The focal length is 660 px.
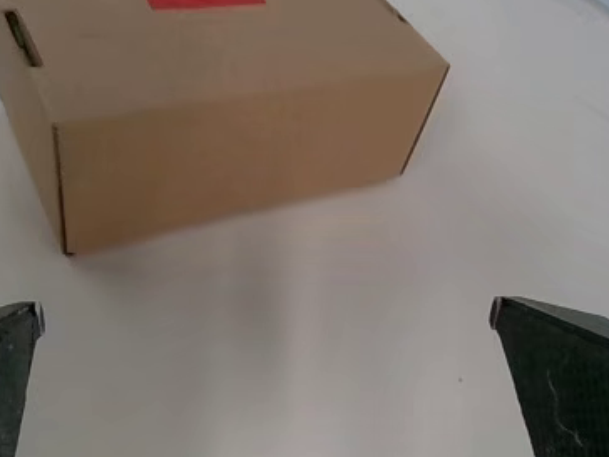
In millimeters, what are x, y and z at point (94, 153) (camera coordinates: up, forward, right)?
(23, 197, -64)

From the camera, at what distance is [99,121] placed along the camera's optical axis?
0.190m

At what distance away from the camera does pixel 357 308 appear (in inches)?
9.38

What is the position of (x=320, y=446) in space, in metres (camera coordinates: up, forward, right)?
(-0.065, 0.196, 0.004)

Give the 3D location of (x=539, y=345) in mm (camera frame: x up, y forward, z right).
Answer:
(-16, 92, 31)

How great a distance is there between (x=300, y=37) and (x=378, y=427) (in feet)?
0.459

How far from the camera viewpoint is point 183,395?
0.649 feet

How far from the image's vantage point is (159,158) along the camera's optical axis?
212 mm

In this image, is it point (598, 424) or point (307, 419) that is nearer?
point (598, 424)

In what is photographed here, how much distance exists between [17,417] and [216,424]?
111 mm

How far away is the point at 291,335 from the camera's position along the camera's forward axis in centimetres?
22.3

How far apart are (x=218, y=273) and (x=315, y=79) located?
2.96 inches

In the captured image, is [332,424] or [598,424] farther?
[332,424]

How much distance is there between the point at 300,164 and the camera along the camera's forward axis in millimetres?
252

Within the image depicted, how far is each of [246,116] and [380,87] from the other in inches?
2.17

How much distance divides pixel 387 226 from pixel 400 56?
0.219 ft

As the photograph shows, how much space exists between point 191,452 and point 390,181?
15.6 cm

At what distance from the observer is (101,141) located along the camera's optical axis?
0.640ft

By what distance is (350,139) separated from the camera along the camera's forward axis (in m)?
0.258

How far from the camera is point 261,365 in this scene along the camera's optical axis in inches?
8.34
